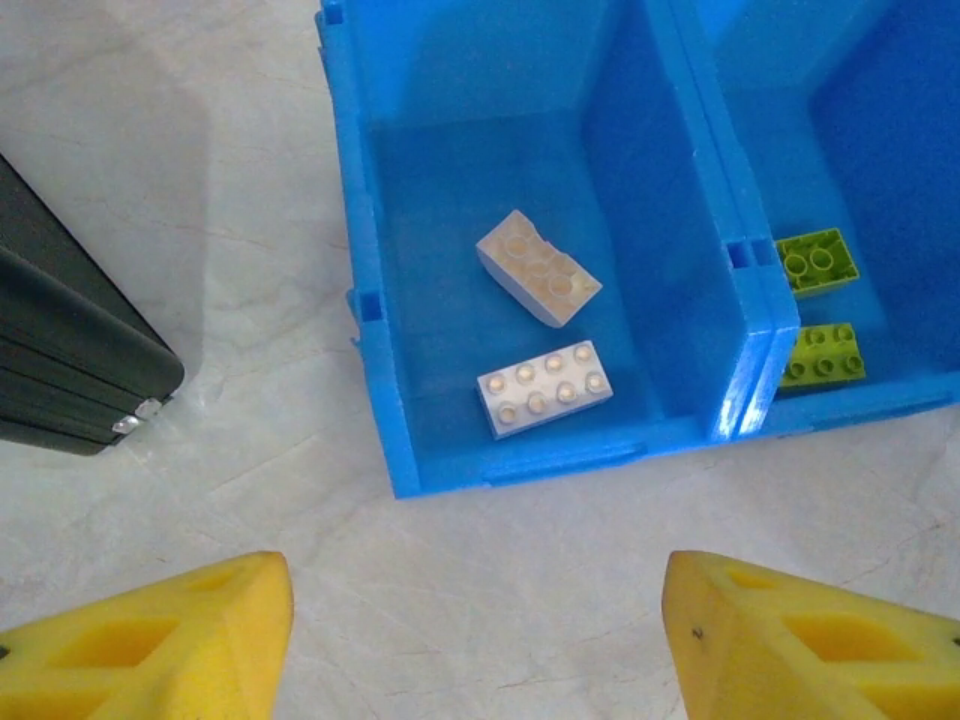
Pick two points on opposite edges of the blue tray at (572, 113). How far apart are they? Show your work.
Real size ≈ 16.3 cm
Edges: (352, 250), (759, 195)
Size in pixels = √((759 − 352)² + (250 − 195)²) = 411 px
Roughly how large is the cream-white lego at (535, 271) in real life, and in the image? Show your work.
Real size ≈ 6.3 cm
Edges: (492, 232), (579, 310)
Size in pixels = √((579 − 492)² + (310 − 232)²) = 117 px
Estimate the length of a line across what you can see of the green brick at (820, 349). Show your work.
Real size ≈ 3.2 cm
Edges: (818, 325), (823, 384)
Size in pixels = √((823 − 818)² + (384 − 325)²) = 59 px
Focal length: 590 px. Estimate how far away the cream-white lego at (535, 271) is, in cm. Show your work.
Distance from the camera = focal length × real size ÷ size in pixels = 590 × 6.3 ÷ 117 = 31.8 cm
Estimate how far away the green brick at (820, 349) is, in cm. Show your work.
Distance from the camera = focal length × real size ÷ size in pixels = 590 × 3.2 ÷ 59 = 32.0 cm
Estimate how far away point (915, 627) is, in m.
0.066
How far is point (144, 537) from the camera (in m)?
0.294
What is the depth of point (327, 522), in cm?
30.0
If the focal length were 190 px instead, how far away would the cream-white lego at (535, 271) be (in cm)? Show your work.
Distance from the camera = focal length × real size ÷ size in pixels = 190 × 6.3 ÷ 117 = 10.2 cm
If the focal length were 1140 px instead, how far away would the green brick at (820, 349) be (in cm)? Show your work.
Distance from the camera = focal length × real size ÷ size in pixels = 1140 × 3.2 ÷ 59 = 61.8 cm
